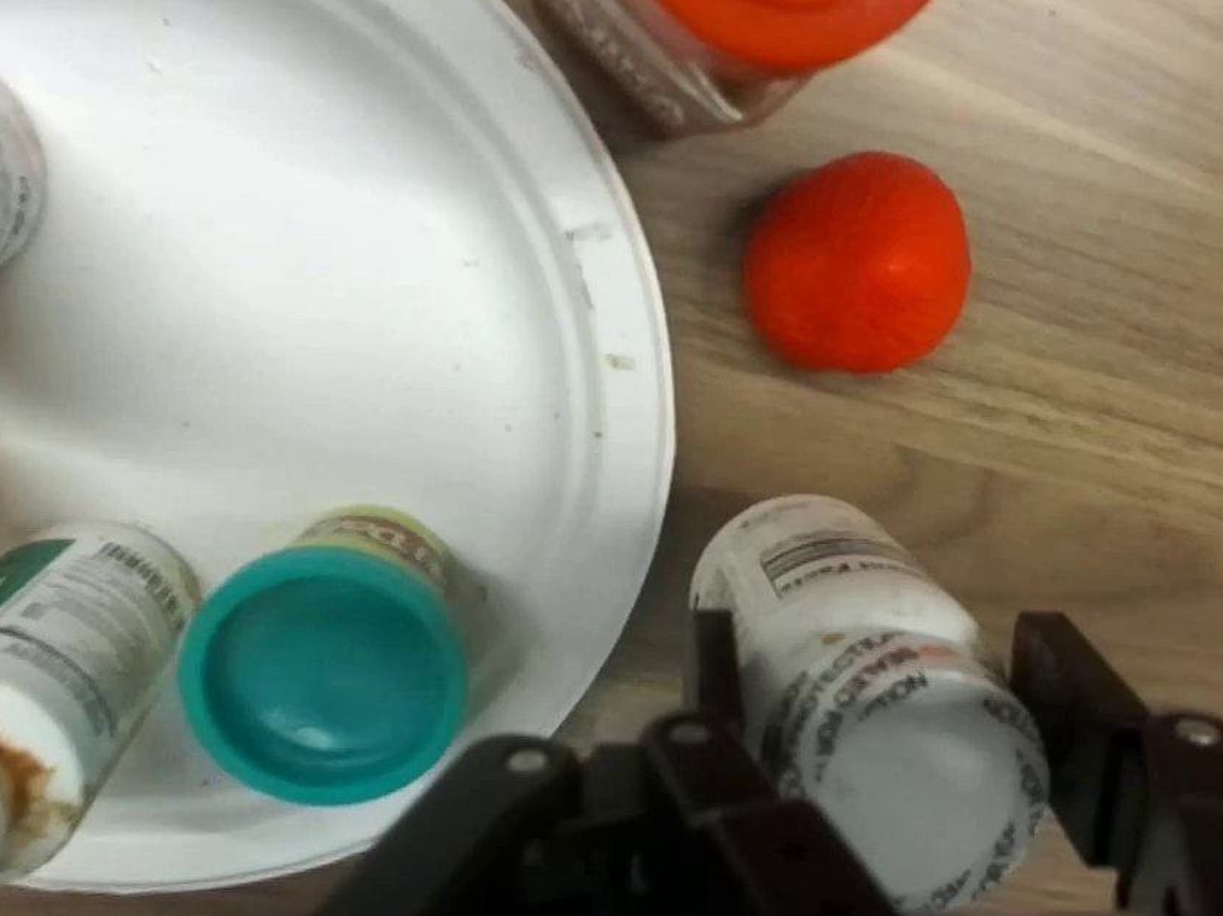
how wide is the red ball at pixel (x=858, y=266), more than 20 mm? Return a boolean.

True

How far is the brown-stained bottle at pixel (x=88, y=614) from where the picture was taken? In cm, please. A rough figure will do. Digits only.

20

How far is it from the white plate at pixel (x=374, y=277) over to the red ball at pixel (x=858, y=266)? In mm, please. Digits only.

101

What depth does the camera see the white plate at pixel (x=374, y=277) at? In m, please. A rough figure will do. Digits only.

0.22

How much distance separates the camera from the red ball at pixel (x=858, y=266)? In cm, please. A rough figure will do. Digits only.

20

